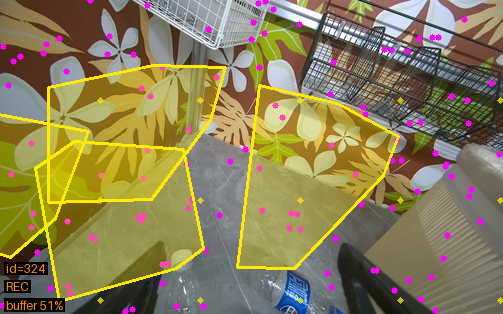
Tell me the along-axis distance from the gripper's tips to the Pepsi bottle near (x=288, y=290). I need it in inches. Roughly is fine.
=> 4
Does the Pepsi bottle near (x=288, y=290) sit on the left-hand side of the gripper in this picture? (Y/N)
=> N
